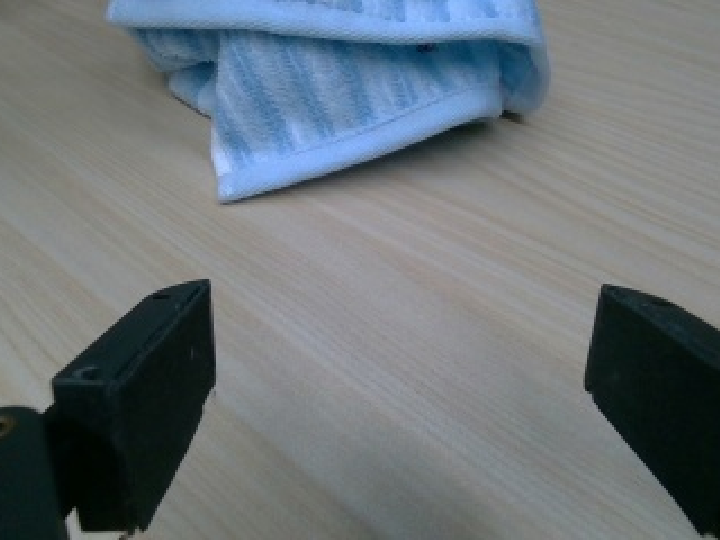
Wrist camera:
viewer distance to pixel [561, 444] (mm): 141
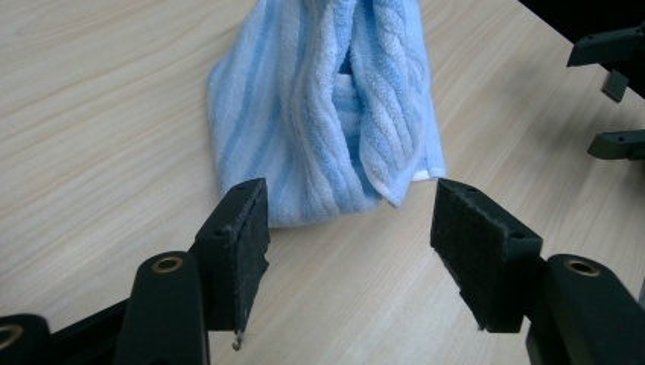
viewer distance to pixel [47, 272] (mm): 158
